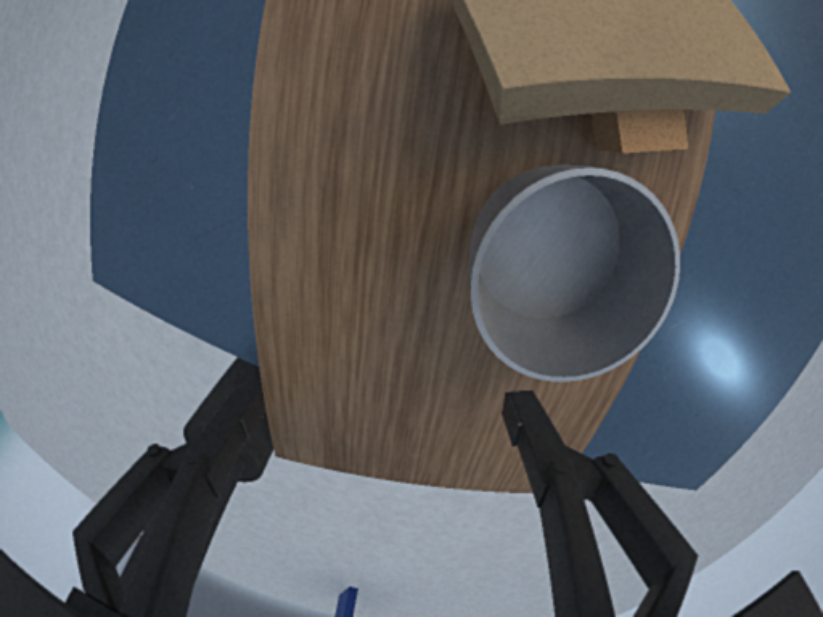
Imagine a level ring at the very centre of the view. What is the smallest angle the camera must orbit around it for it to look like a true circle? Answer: 28 degrees
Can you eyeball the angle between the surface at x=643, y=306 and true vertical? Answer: 3 degrees
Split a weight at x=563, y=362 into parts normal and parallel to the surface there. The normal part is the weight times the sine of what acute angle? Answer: 2 degrees
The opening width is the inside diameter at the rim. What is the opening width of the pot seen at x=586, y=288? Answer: 9.7 cm
